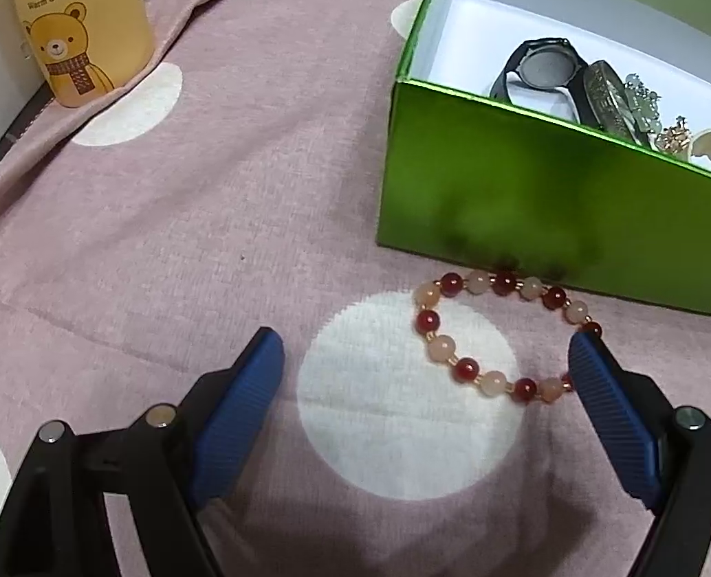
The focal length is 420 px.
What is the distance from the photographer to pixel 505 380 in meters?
0.129

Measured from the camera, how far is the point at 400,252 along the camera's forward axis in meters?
0.150

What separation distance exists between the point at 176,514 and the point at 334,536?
0.228ft

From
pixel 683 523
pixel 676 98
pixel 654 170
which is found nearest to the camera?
pixel 683 523

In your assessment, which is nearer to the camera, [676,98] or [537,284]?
[537,284]

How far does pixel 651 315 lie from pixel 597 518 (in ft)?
0.274

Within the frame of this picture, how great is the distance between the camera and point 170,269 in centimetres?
14.5

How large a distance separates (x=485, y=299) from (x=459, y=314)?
11mm

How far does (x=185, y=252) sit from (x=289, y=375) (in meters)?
0.059

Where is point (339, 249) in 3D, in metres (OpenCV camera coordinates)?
(-0.006, -0.014, 0.150)

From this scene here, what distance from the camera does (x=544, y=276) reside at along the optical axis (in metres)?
0.140

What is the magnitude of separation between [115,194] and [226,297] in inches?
2.88

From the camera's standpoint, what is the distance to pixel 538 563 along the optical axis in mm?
106

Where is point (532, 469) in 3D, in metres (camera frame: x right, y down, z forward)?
(0.053, 0.061, 0.119)

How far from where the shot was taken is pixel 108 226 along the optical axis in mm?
151

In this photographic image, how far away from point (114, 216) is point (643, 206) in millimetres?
188

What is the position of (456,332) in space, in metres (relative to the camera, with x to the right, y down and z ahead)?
(0.033, 0.015, 0.138)

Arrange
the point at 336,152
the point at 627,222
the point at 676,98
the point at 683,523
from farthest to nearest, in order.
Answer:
the point at 676,98, the point at 336,152, the point at 627,222, the point at 683,523

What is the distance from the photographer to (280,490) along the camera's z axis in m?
0.118

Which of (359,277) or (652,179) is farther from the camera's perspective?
(359,277)

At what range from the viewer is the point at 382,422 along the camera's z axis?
0.416ft

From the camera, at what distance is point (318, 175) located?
16.2 centimetres

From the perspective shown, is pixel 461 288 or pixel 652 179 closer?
pixel 652 179
